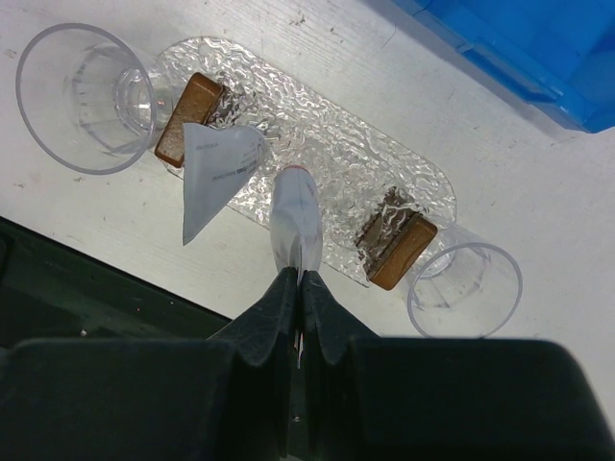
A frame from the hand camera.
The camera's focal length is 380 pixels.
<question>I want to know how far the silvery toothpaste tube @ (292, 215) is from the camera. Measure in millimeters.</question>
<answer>170 mm</answer>
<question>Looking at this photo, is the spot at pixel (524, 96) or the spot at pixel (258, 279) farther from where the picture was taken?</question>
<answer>The spot at pixel (258, 279)</answer>
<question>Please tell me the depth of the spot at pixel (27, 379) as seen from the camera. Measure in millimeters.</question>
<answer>31 mm</answer>
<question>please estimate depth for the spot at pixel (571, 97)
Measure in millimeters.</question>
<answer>257 mm</answer>
